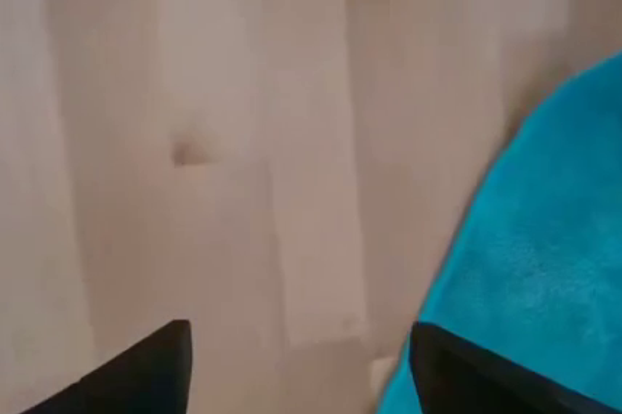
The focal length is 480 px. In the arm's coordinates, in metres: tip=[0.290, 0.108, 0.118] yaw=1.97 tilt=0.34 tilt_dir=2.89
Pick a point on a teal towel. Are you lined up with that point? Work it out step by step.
Teal towel: pixel (582, 285)
Where the gripper would land: (234, 276)
Offset right in the image: about 0.216 m
Offset up in the image: about -0.011 m
Image right, in the arm's axes = (cos(yaw), sin(yaw)) = (cos(1.97), sin(1.97)) = (-0.389, 0.921)
Image up, in the arm's axes = (-sin(yaw), cos(yaw)) = (-0.921, -0.389)
Move = offset right * image right + offset up * image up = 0.216 * (-0.389, 0.921) + (-0.011) * (-0.921, -0.389) = (-0.074, 0.203) m
Goal = tip + move = (0.290, 0.108) + (-0.074, 0.203) = (0.216, 0.311) m
Distance to move = sqrt((-0.074)^2 + 0.203^2) = 0.216 m
Lined up (within 0.02 m)? 0.216 >= 0.02, so no
